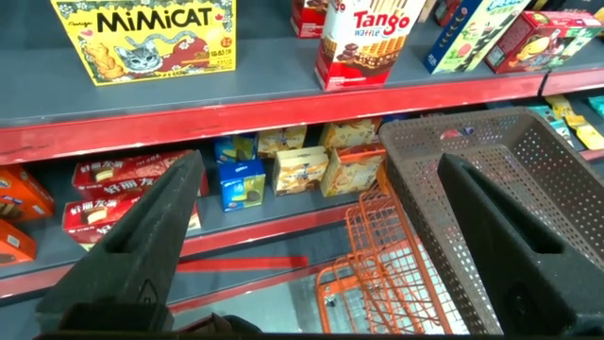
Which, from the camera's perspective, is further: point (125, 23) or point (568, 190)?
point (568, 190)

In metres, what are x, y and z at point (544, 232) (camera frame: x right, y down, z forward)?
(0.065, 0.017, 0.083)

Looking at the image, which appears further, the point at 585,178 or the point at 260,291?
the point at 260,291

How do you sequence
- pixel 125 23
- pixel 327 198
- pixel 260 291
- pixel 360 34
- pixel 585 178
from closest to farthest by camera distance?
pixel 125 23 → pixel 360 34 → pixel 585 178 → pixel 327 198 → pixel 260 291

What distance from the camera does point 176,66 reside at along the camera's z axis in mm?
389

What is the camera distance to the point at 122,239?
0.079 meters

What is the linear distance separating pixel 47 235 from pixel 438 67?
0.847 m

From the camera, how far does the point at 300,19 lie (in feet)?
1.557

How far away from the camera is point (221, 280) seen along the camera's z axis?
1.081 meters

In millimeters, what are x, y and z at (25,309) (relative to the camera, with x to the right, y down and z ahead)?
(-857, 435, 954)

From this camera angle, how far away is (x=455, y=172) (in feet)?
0.365

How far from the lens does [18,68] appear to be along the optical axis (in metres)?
0.370

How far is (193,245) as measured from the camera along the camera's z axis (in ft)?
2.407

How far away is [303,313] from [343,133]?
739 millimetres

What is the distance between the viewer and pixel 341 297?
1.176m

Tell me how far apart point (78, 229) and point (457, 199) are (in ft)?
2.236

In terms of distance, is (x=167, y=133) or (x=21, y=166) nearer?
(x=167, y=133)

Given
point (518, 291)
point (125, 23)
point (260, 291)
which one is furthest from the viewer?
point (260, 291)

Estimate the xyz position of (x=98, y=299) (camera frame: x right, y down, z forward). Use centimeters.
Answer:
(-4.2, 2.7, 6.4)

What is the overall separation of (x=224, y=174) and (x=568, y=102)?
4.725ft

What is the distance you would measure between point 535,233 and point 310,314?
3.904 feet

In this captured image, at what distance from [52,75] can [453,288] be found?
0.572m

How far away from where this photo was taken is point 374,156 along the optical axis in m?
0.731
